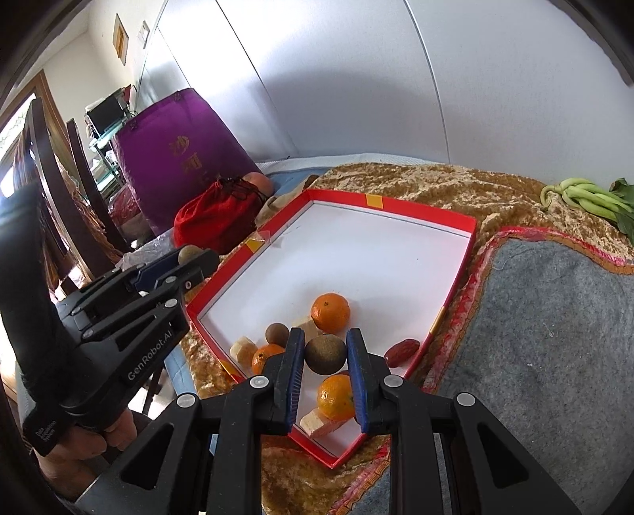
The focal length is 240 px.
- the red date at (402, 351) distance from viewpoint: 17.6 cm
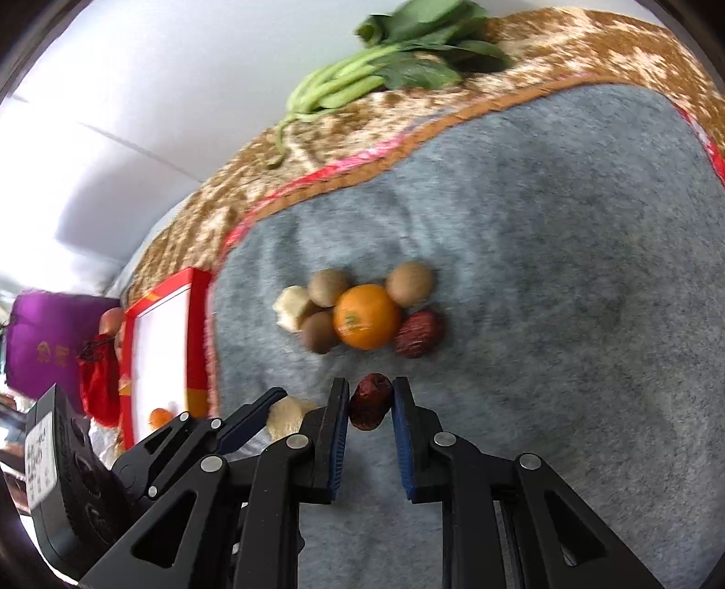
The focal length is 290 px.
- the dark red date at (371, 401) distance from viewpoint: 10.4 cm
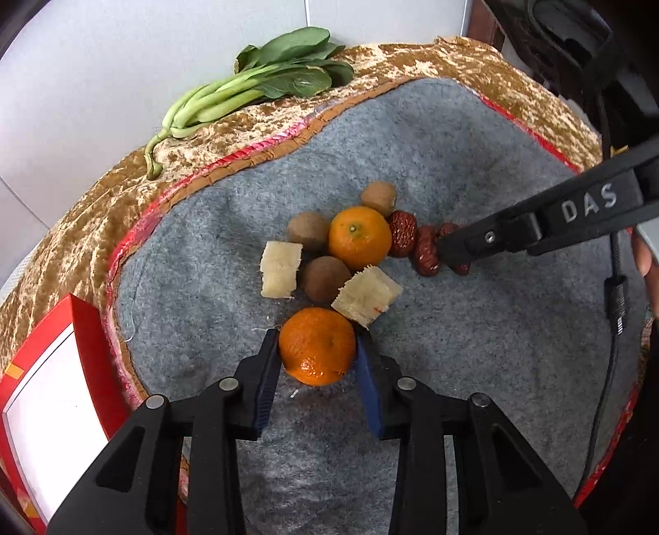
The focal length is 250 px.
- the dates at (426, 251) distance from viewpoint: 13.0 cm
